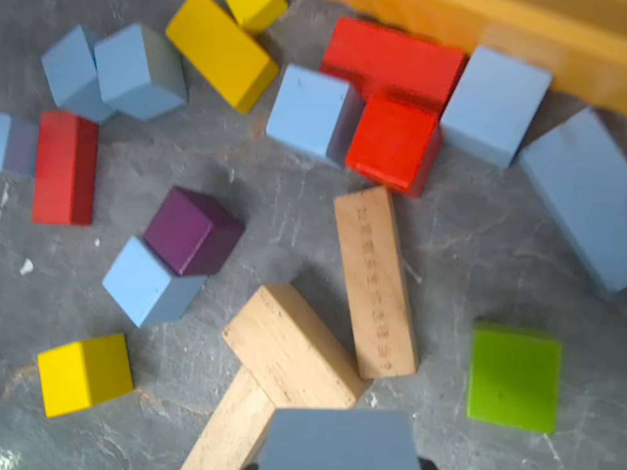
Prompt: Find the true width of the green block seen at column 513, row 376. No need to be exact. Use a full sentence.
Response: For the green block seen at column 513, row 376, the width is 3 cm.

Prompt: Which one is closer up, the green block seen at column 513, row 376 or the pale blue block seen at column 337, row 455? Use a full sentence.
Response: Between the pale blue block seen at column 337, row 455 and the green block seen at column 513, row 376, the nearer to the camera turns out to be the pale blue block.

